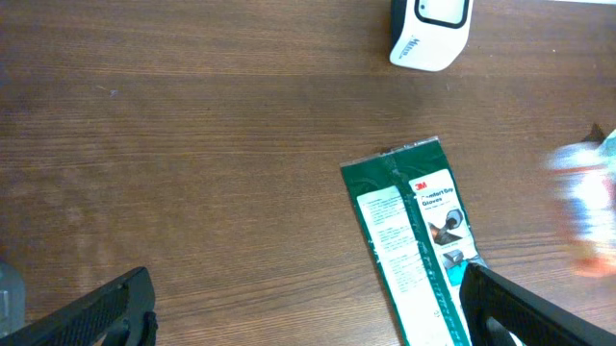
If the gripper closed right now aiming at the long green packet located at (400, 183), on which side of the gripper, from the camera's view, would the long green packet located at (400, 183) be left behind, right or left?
Right.

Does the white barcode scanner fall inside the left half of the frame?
No.

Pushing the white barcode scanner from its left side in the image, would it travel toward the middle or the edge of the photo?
The edge.

